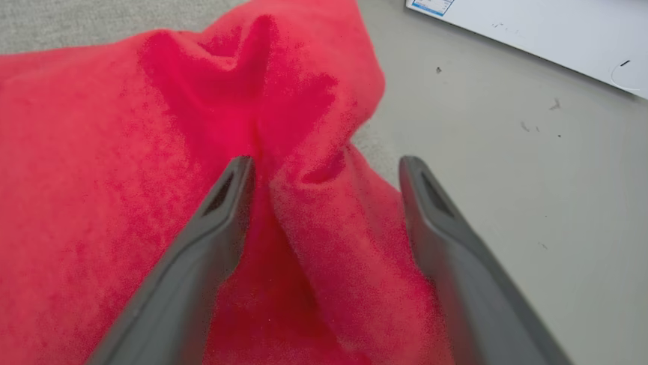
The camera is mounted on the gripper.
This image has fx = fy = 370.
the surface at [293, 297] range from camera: 11.2 cm
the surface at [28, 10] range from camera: 13.8 cm
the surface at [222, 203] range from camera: 9.2 cm
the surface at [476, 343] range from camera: 6.4 cm
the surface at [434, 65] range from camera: 69.0 cm
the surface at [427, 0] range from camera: 72.4 cm
